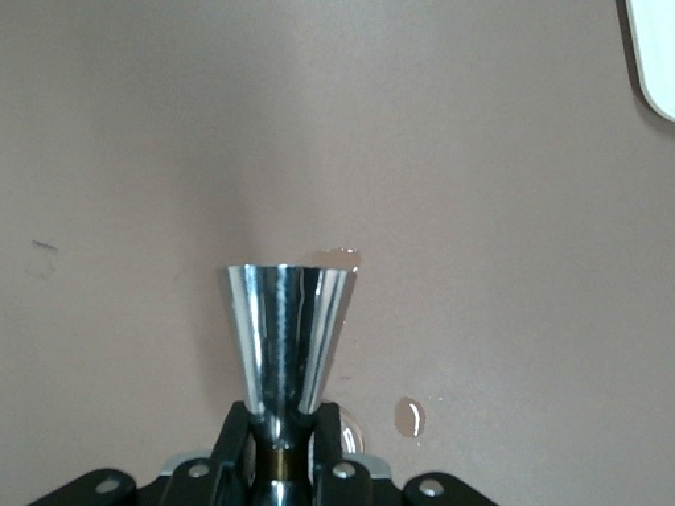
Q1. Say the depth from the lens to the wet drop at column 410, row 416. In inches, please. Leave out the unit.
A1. 14

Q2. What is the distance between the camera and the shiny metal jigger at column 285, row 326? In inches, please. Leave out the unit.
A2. 5

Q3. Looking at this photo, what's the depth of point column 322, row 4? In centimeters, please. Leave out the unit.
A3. 35

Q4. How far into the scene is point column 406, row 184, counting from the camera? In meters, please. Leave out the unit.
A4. 0.35

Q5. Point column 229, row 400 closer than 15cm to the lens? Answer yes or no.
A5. No.

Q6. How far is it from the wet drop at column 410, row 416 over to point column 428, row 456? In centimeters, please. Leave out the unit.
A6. 3

